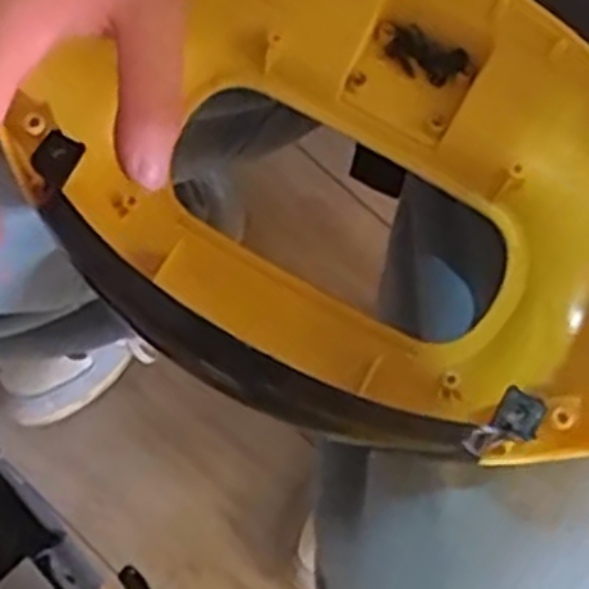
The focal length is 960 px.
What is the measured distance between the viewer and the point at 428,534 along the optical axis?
0.351 metres

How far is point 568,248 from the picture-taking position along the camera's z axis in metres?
0.375

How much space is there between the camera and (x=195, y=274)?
0.369 metres

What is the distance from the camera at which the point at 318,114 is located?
15.36 inches

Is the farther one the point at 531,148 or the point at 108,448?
the point at 108,448

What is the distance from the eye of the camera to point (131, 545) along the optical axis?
2.769ft

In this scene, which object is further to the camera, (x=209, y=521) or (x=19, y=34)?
(x=209, y=521)

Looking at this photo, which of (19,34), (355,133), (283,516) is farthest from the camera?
(283,516)

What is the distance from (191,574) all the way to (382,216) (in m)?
0.351

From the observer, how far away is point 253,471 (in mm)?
852

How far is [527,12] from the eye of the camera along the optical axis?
33.9 centimetres

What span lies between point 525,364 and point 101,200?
0.176 m

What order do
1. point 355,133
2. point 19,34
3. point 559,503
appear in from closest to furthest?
point 19,34
point 559,503
point 355,133

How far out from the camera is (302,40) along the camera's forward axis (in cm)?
37.6

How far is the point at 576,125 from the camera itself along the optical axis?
36.1cm

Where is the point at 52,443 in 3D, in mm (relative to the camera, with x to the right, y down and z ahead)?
(-215, 132, 862)

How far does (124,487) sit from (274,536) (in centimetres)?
13.9

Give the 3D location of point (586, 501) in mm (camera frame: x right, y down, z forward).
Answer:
(106, 75, 348)

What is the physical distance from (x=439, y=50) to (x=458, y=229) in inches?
3.50

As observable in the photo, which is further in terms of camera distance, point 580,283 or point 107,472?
point 107,472

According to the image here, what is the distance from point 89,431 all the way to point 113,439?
0.023 m

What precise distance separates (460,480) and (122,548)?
0.554 meters

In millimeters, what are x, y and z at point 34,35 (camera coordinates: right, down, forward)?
(-76, -76, 281)
